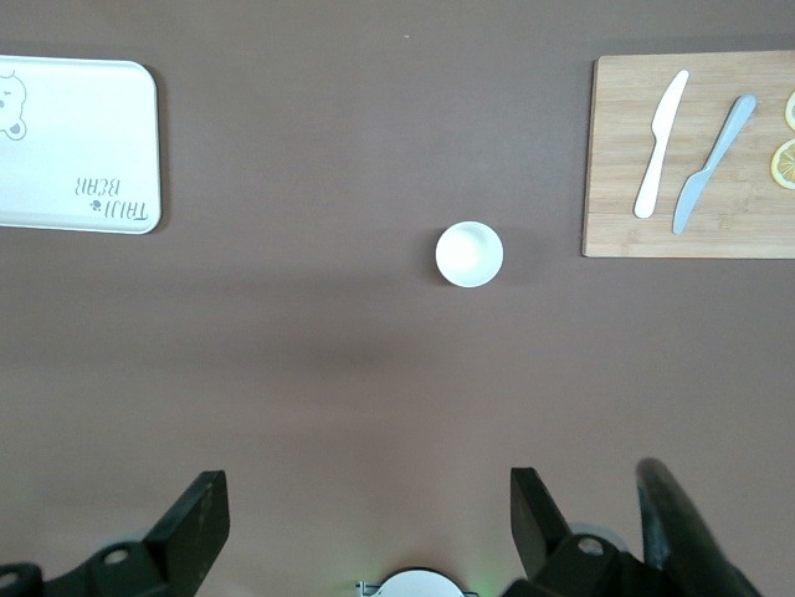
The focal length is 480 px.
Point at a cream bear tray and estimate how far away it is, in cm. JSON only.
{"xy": [78, 118], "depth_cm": 63.7}
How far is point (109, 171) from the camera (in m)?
0.647
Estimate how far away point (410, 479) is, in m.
0.705
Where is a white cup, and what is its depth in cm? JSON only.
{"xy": [467, 248], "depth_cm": 60.1}
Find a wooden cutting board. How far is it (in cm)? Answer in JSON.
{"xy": [743, 214], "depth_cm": 58.7}
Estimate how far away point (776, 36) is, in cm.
55.9
